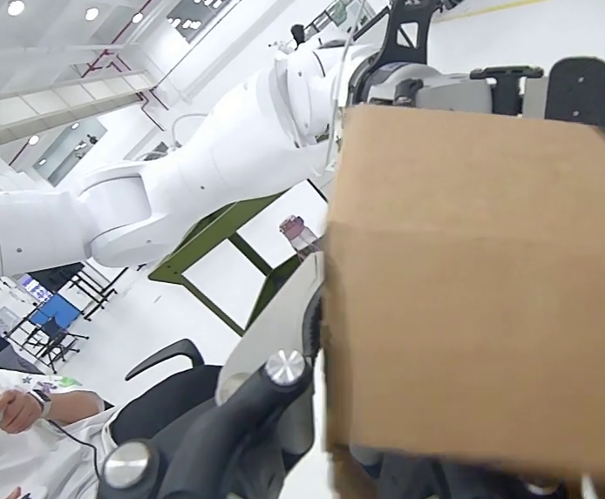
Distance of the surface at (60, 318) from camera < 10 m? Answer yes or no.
Yes.
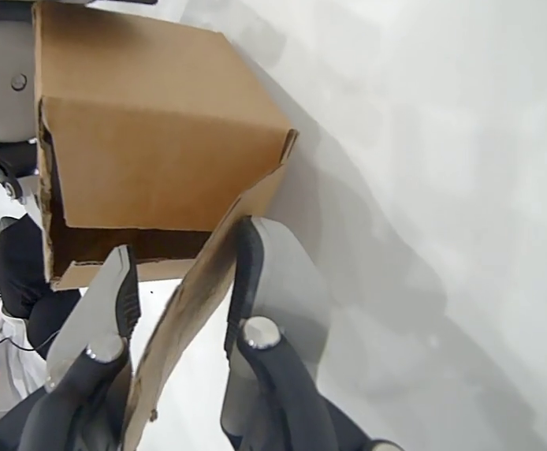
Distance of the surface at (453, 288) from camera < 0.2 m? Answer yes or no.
Yes.
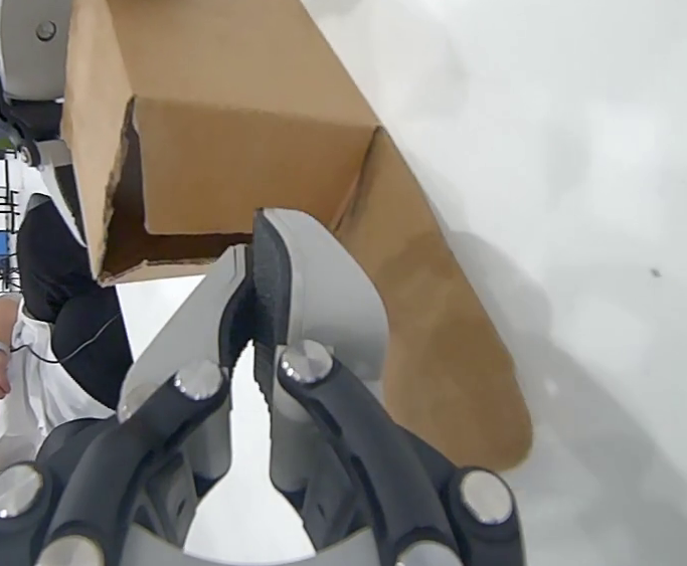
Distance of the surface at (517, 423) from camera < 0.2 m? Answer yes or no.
Yes.
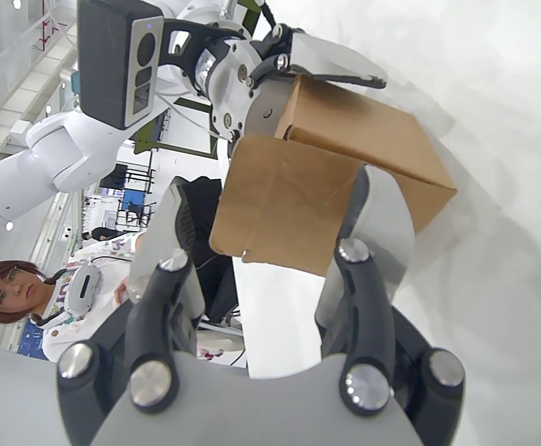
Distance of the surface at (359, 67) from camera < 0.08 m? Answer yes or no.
No.
